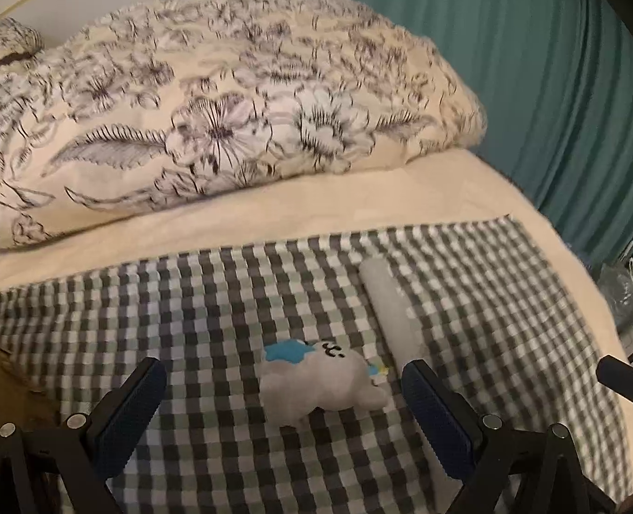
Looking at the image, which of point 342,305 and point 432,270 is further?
point 432,270

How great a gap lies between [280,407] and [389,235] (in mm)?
184

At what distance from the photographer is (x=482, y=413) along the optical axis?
158mm

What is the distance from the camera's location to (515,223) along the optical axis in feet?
0.945

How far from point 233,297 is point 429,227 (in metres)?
0.196

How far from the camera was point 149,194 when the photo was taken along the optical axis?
0.243 metres

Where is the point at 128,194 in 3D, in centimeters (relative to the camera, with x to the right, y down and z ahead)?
(-18.0, -6.5, 23.2)

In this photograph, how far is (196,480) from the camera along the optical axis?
0.383 ft

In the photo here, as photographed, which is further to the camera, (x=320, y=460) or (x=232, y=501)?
(x=320, y=460)

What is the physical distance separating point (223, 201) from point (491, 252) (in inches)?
11.55

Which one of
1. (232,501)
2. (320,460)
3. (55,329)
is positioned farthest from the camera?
(55,329)

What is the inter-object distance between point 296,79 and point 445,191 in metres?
0.232

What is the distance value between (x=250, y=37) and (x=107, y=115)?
11.67 inches

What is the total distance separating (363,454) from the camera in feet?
0.465

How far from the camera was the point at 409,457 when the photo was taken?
14.0cm

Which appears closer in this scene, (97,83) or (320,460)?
(320,460)

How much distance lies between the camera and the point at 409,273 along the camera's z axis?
0.770 feet

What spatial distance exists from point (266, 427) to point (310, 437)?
28mm

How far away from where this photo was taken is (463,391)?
172 mm

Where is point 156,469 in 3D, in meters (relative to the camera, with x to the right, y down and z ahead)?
(-0.091, 0.125, 0.114)

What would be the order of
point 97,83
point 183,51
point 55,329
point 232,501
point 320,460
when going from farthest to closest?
point 183,51, point 97,83, point 55,329, point 320,460, point 232,501

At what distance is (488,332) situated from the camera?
20.2 cm

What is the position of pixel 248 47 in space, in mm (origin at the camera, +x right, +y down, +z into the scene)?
(-81, -288, 305)
